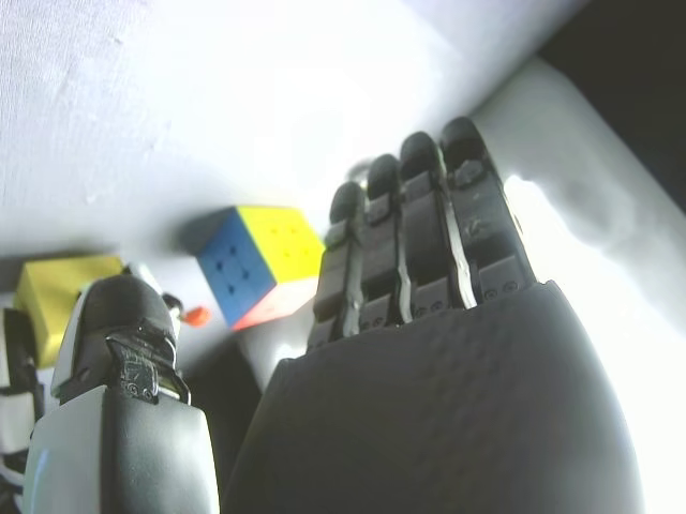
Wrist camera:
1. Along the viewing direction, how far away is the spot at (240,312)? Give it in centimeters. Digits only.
34.3
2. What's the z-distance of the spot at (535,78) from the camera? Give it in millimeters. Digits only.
453
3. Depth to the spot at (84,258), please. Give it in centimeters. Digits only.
27.4
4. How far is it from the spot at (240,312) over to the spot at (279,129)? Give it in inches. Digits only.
6.8
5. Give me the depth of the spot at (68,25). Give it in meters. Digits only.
0.148
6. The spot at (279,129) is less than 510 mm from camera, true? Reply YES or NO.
YES
